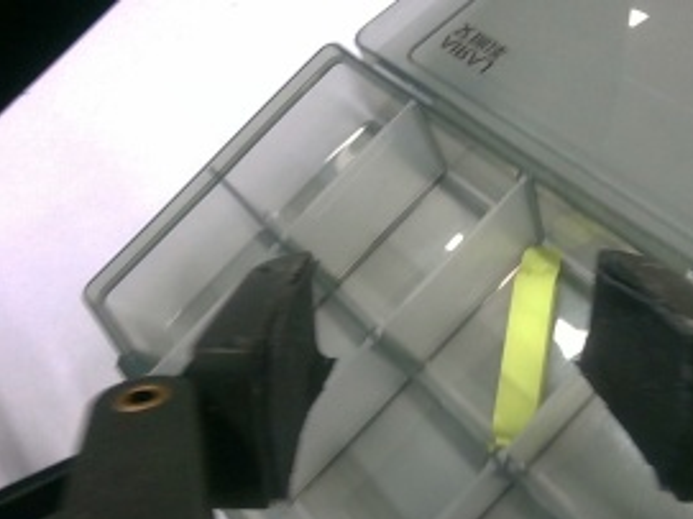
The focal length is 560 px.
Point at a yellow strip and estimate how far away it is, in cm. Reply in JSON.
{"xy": [520, 346], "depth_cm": 17.3}
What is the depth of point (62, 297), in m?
0.261
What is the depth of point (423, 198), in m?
0.216
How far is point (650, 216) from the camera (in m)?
0.188
